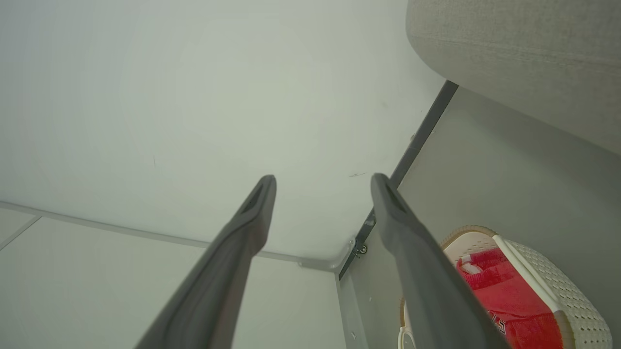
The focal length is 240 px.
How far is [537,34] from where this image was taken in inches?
7.16

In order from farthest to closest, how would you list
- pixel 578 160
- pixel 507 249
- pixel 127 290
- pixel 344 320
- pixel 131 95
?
pixel 344 320
pixel 127 290
pixel 131 95
pixel 578 160
pixel 507 249

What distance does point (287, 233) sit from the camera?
104.9 cm

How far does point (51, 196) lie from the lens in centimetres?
84.6

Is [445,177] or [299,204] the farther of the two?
[299,204]

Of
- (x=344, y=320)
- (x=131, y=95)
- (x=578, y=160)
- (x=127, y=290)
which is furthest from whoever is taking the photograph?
(x=344, y=320)

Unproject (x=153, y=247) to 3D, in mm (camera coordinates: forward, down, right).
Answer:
(951, 226, -638)

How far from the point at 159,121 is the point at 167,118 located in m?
0.03

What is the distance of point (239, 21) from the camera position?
0.59m

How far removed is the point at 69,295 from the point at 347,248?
3.295ft

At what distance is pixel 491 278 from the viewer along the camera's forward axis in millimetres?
402

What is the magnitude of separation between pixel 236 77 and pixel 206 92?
101 millimetres

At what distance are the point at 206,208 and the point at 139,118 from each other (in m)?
0.38

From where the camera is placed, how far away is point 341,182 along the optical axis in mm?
913

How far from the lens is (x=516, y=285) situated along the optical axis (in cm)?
36.0

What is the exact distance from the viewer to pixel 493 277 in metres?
0.40

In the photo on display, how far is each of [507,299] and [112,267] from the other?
113.4 cm

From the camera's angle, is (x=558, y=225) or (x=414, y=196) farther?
(x=414, y=196)

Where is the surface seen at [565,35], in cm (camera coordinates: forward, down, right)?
(16.1, -11.3, 18.4)

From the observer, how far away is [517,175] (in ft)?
1.69

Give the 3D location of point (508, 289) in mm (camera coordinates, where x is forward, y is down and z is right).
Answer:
(369, 156, 313)

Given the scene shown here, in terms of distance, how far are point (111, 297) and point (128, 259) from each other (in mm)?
157
